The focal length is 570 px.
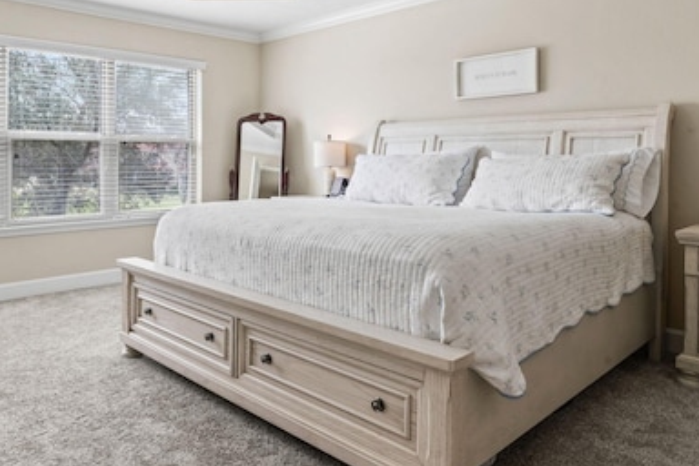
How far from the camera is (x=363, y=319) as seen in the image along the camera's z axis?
2.05 m

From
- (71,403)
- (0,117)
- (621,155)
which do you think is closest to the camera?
(71,403)

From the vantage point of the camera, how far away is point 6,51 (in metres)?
4.01

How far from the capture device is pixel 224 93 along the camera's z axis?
5580mm

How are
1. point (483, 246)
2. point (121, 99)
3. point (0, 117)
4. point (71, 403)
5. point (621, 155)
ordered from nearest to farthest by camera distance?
point (483, 246) → point (71, 403) → point (621, 155) → point (0, 117) → point (121, 99)

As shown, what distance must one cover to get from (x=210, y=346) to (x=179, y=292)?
34 centimetres

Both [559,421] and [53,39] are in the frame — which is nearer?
[559,421]

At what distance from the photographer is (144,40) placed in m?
4.85

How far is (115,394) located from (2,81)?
2874mm

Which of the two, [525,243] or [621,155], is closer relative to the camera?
[525,243]

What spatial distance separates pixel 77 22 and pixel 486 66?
3.33 metres

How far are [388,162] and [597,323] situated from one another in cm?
174

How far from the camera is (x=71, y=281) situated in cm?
460

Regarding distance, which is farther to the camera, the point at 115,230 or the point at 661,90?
the point at 115,230

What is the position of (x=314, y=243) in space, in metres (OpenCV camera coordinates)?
(-0.15, 0.03, 2.25)

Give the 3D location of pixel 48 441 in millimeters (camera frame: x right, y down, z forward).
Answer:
(-1188, 816, 2179)

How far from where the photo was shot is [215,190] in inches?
222

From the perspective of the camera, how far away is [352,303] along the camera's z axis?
82.1 inches

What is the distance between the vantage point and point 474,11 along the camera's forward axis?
13.9 ft

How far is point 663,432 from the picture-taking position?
2578 millimetres

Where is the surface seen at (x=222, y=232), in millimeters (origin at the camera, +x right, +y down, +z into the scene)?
(-603, -7, 2628)

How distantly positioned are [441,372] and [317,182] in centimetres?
389

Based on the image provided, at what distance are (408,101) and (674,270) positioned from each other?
2189 mm
